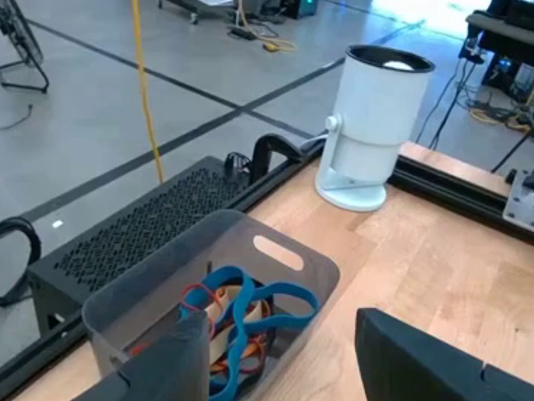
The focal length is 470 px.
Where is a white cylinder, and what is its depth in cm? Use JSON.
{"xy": [387, 73], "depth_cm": 51.9}
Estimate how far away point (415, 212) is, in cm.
65.4
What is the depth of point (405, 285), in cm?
53.2
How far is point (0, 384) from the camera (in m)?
0.355
